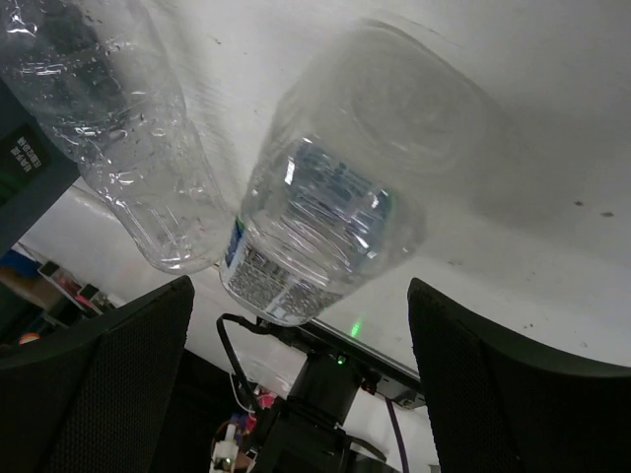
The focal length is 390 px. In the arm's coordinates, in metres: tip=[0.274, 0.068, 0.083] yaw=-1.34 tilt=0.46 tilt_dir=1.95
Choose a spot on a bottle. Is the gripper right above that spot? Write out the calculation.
Bottle: pixel (84, 63)
Spot straight below the gripper: (319, 251)
Offset right in the image ≈ -0.113 m
Offset up in the image ≈ 0.046 m
Image right, in the arm's axes = (cos(yaw), sin(yaw)) = (cos(-1.34), sin(-1.34)) = (0.229, -0.973)
Image up, in the arm's axes = (-sin(yaw), cos(yaw)) = (0.973, 0.229)
Move = offset right · image right + offset up · image up = -0.113 · (0.229, -0.973) + 0.046 · (0.973, 0.229) = (0.019, 0.120) m
Goal = tip + move = (0.274, 0.068) + (0.019, 0.120) = (0.293, 0.188) m
Distance to move = √(0.019² + 0.120²) = 0.121 m
Lined up (within 0.02 m)? 0.121 ≥ 0.02, so no
